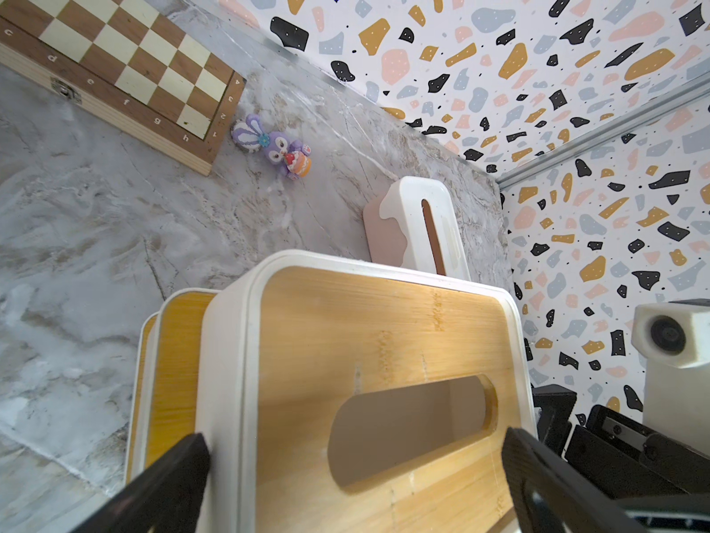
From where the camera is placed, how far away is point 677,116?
0.611 meters

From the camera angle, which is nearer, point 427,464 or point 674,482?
point 427,464

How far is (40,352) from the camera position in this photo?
229 mm

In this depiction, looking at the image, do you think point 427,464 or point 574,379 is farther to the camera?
point 574,379

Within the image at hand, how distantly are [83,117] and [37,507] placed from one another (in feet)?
0.974

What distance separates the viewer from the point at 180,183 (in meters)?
0.319

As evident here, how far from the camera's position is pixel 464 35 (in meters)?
0.476

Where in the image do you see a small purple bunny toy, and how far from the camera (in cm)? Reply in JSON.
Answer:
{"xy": [272, 145], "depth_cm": 37.0}

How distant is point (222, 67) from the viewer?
0.346 meters

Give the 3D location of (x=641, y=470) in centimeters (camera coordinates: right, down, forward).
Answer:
(16.7, 11.1, 16.8)

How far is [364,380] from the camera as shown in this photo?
0.350 feet

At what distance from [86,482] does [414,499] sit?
0.890 feet

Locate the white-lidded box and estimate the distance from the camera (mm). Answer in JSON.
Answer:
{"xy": [421, 222], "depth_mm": 427}

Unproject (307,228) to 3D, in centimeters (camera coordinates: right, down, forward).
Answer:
(-6.4, -4.7, 40.7)

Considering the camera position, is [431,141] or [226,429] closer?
[226,429]

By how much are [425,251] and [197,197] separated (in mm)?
288

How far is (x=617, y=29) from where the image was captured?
47.9 cm

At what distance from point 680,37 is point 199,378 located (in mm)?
804

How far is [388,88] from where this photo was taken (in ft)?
1.843
